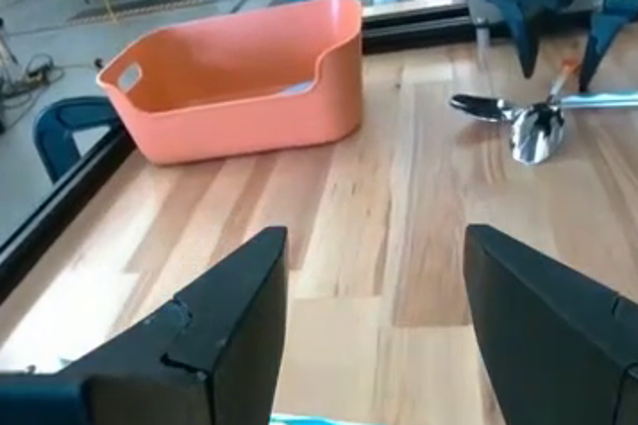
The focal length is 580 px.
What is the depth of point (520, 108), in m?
0.42
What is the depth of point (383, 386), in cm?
24.3
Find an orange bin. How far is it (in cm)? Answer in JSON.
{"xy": [236, 84], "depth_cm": 54.9}
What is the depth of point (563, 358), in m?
0.07
